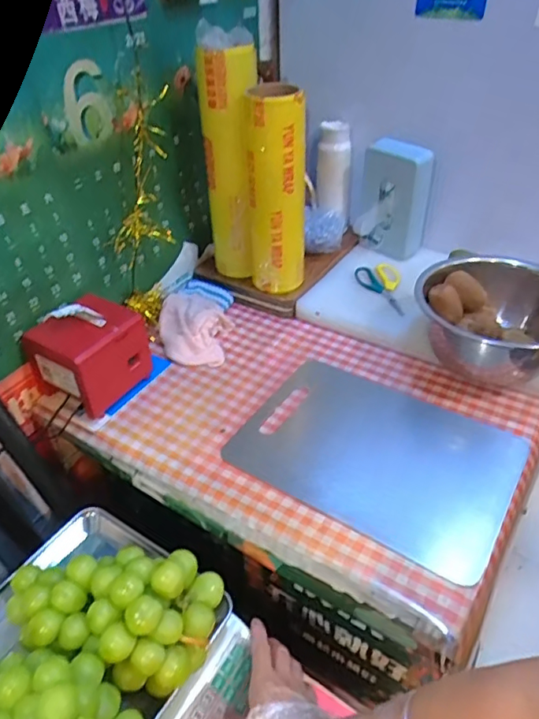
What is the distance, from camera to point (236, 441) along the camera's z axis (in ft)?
2.30

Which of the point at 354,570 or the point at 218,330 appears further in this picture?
the point at 218,330

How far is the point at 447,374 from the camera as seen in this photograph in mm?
780

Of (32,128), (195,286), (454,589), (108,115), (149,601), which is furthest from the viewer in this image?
(195,286)

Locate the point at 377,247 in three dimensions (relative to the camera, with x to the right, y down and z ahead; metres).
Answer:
(0.205, -0.214, 1.021)

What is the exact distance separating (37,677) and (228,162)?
2.232 feet

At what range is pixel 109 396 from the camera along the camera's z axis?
0.74 metres

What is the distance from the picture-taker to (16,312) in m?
0.70

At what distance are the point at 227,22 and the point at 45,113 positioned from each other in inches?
14.48

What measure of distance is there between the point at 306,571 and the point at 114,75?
678 mm

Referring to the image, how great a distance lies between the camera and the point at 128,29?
686mm

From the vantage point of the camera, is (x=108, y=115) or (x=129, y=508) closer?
(x=108, y=115)

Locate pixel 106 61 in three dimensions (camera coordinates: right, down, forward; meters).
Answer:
(-0.215, -0.394, 0.710)

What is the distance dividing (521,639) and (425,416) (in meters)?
1.04

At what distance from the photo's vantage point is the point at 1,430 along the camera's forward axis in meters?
0.67

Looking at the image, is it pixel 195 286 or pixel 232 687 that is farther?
pixel 195 286

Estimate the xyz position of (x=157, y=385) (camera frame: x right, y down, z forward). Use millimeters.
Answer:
(-167, 39, 802)

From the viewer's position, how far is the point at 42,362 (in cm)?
71.0

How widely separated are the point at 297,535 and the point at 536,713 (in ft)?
0.99

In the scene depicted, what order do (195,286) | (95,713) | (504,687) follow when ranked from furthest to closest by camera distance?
(195,286) > (95,713) > (504,687)

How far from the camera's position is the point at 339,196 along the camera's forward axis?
0.98m

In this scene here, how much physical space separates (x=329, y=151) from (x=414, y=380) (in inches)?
17.58

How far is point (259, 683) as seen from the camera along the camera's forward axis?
0.53 m
